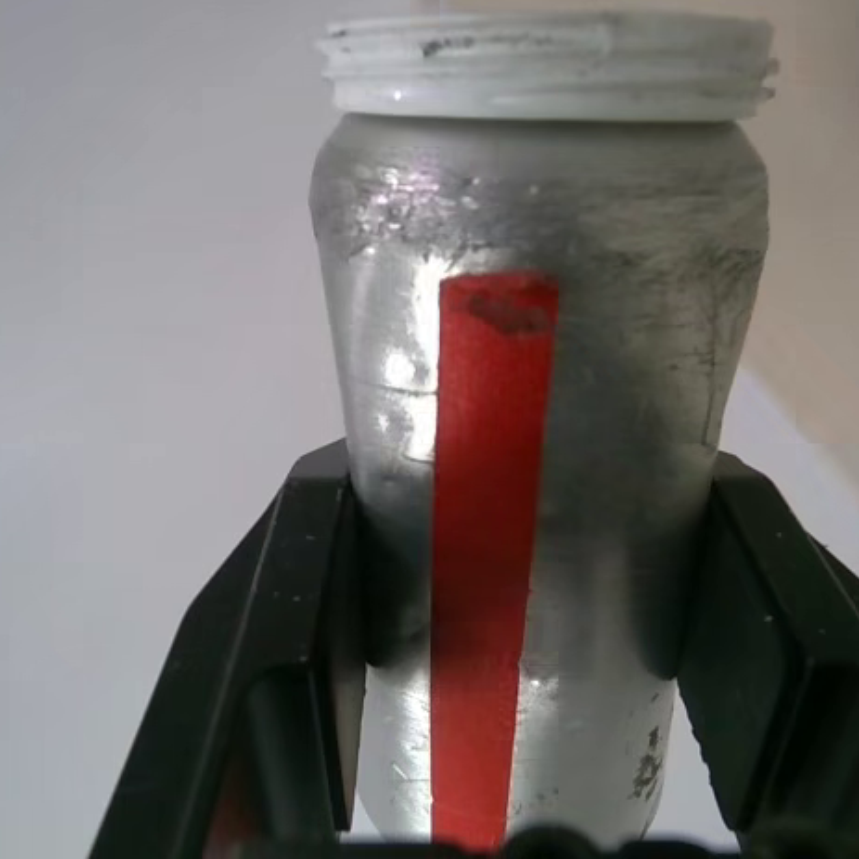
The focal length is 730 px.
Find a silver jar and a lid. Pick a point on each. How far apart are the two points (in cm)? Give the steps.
Silver jar: pixel (622, 195), depth: about 5.9 cm
Lid: pixel (564, 65), depth: about 5.6 cm
Difference across the image: about 1.1 cm
Depth difference = 5.9 - 5.6 = 0.3 cm
Total distance = sqrt(difference across the image^2 + depth difference^2) = sqrt(1.1^2 + 0.3^2) = 1.1 cm
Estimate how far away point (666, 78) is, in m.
0.058
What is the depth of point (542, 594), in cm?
7.2
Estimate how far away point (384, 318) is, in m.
0.065
